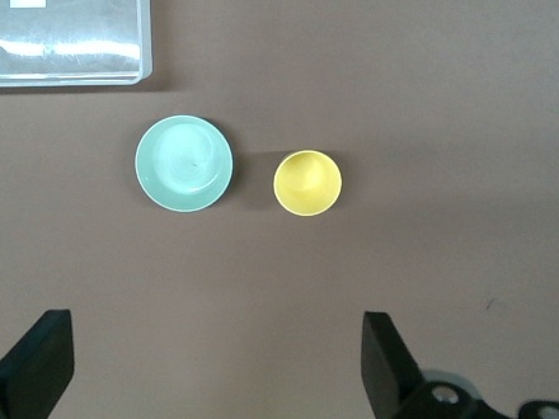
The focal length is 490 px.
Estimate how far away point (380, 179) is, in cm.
64.5
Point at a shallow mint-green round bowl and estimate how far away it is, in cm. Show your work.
Location: (183, 164)
Opposite edges: (135, 164), (233, 164)
Span in the image = 233 - 135 = 98 px
Actual span ≈ 12.3 cm
Distance from the camera = focal length * actual span / span in the image = 490 * 12.3 / 98 = 61.5 cm
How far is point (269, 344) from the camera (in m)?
0.676
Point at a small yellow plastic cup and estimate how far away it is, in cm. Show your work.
Location: (308, 180)
Opposite edges: (273, 183), (342, 183)
Span in the image = 342 - 273 = 69 px
Actual span ≈ 7.9 cm
Distance from the camera = focal length * actual span / span in the image = 490 * 7.9 / 69 = 56.1 cm
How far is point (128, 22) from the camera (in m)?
0.622
